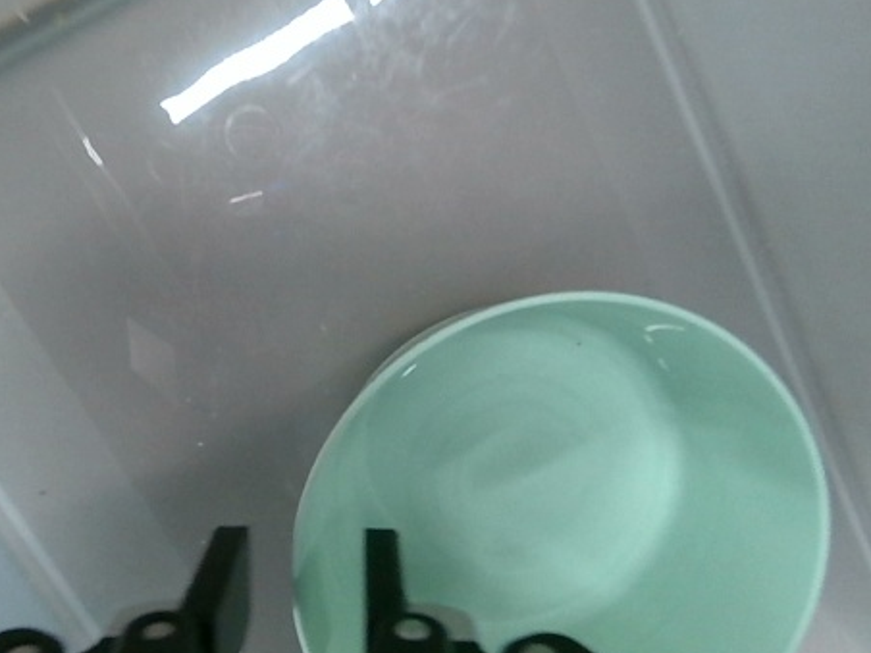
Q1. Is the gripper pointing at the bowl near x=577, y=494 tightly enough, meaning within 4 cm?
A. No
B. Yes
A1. A

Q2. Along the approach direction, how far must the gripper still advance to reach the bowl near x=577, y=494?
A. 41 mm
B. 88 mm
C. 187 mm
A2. A

